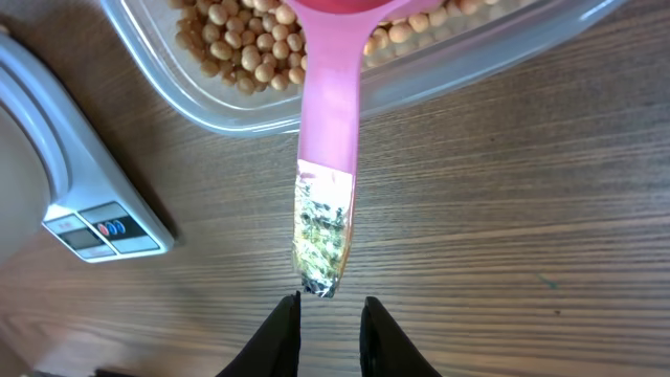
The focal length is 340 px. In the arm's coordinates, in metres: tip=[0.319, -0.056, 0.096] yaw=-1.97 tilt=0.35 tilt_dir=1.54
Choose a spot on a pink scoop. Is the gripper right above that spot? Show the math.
Pink scoop: pixel (340, 21)
Going straight down, the gripper lands at: (353, 260)
Error right in the image ≈ -0.009 m
Error up in the image ≈ 0.070 m
Image right, in the arm's axes = (cos(yaw), sin(yaw)) = (cos(-1.97), sin(-1.97)) = (-0.389, -0.921)
Image up, in the arm's axes = (-sin(yaw), cos(yaw)) = (0.921, -0.389)
Move = error right · image right + error up · image up = -0.009 · (-0.389, -0.921) + 0.070 · (0.921, -0.389) = (0.068, -0.019) m
Goal = tip + move = (0.319, -0.056) + (0.068, -0.019) = (0.387, -0.075) m
Length of the move = √(0.068² + (-0.019)²) = 0.071 m
Lined up (within 0.02 m)? 0.071 ≥ 0.02, so no
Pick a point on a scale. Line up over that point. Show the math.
Scale: pixel (101, 219)
Going straight down, the gripper lands at: (353, 260)
Error right in the image ≈ -0.248 m
Error up in the image ≈ -0.100 m (measured parallel to the ground, though from here the point appears above the landing spot)
Image right, in the arm's axes = (cos(yaw), sin(yaw)) = (cos(-1.97), sin(-1.97)) = (-0.389, -0.921)
Image up, in the arm's axes = (-sin(yaw), cos(yaw)) = (0.921, -0.389)
Move = error right · image right + error up · image up = -0.248 · (-0.389, -0.921) + (-0.100) · (0.921, -0.389) = (0.004, 0.267) m
Goal = tip + move = (0.319, -0.056) + (0.004, 0.267) = (0.323, 0.211) m
Length of the move = √(0.004² + 0.267²) = 0.267 m
Lined up to begin with (within 0.02 m)? 0.267 ≥ 0.02, so no
